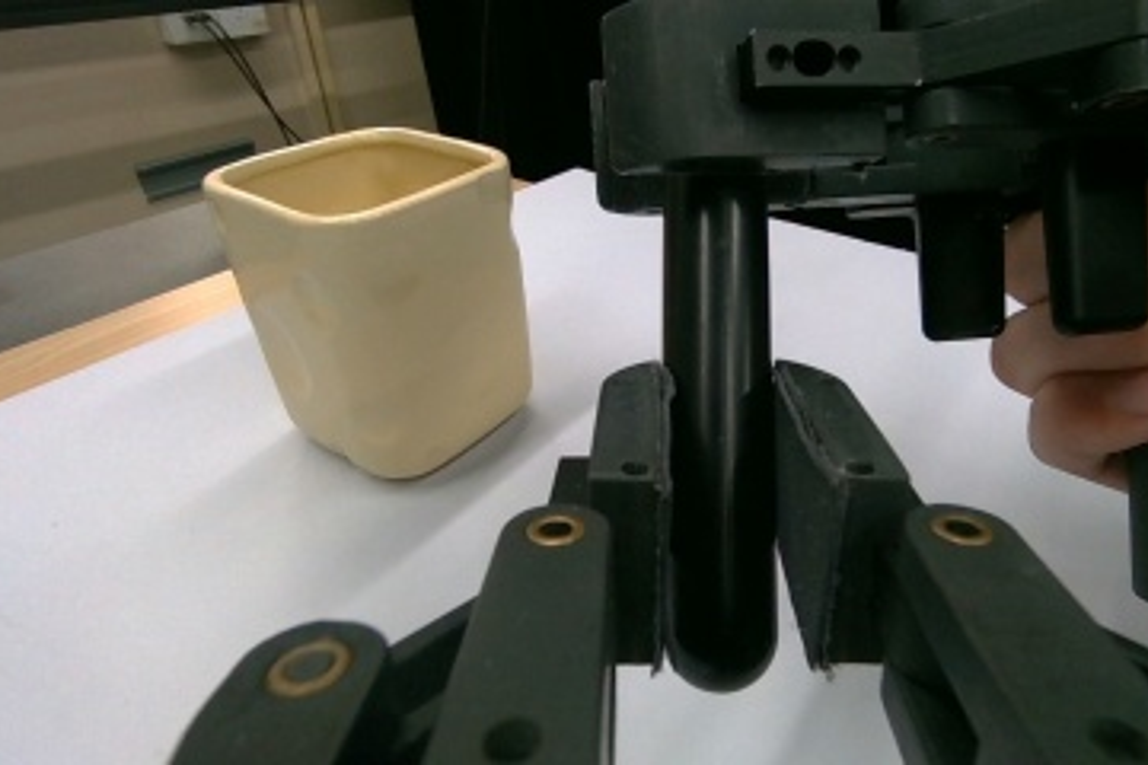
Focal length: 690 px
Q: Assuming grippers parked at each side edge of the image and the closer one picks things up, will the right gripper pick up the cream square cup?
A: No.
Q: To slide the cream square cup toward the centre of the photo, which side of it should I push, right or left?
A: Left.
